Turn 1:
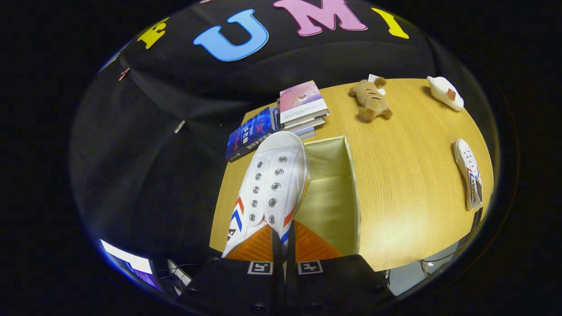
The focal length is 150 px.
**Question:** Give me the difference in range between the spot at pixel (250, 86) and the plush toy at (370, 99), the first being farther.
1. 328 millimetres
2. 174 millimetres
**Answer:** 1

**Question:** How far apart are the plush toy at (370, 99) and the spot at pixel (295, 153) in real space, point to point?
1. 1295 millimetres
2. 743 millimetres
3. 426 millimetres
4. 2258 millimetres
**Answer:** 3

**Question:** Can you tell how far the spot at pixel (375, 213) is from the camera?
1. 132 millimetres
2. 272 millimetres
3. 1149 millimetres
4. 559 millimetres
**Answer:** 2

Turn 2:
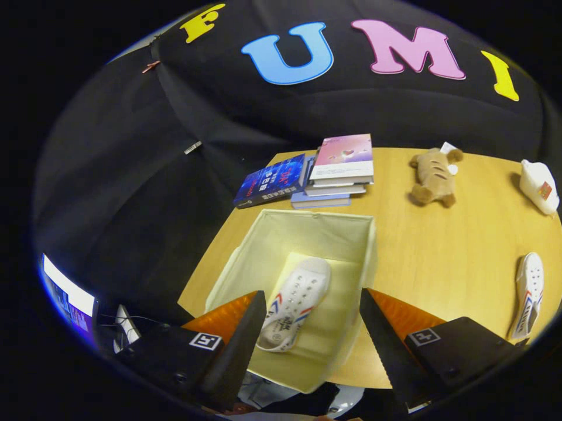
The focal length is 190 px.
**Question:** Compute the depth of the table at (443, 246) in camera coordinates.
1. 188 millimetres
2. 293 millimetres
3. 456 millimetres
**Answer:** 2

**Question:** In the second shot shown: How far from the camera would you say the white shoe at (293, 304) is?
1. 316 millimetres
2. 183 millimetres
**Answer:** 1

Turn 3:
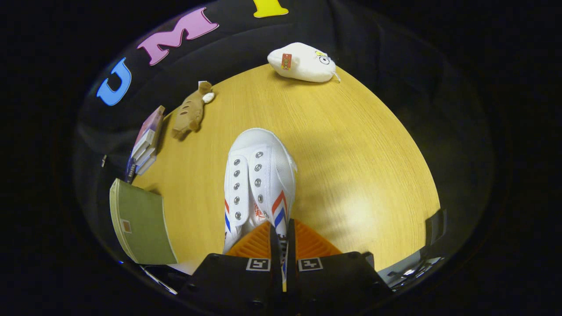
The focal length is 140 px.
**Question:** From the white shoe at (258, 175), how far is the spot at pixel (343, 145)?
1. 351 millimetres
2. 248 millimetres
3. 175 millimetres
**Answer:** 3

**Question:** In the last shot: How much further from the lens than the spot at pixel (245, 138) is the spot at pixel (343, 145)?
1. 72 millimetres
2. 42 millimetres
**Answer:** 1

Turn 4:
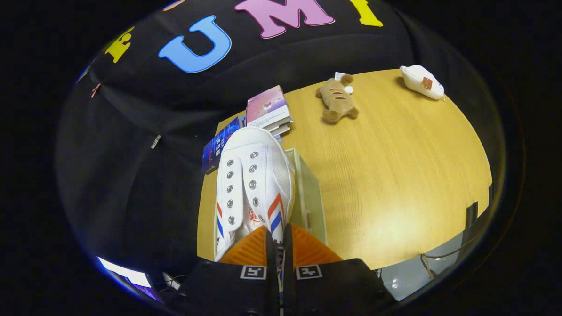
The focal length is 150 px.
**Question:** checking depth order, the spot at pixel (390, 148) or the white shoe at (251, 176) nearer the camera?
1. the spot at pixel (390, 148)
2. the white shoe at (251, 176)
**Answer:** 2

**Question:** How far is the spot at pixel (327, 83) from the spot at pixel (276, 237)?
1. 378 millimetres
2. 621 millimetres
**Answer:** 2

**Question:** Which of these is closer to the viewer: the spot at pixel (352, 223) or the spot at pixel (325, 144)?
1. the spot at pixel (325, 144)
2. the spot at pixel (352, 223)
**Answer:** 2

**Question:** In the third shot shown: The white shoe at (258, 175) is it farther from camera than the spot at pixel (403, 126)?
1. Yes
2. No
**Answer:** 2

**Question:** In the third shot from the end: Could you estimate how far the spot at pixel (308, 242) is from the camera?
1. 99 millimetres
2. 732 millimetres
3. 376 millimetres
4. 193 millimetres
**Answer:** 3

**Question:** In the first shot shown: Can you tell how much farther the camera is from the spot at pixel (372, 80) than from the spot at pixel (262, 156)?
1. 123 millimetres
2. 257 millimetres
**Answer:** 2

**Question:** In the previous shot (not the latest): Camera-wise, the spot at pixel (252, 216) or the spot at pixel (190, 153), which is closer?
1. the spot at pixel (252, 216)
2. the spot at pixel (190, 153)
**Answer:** 1

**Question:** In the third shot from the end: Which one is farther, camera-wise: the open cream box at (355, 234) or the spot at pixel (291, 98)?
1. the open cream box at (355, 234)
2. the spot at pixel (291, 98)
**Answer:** 2

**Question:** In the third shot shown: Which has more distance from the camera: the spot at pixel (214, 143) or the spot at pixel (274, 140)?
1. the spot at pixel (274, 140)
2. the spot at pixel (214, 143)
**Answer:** 2

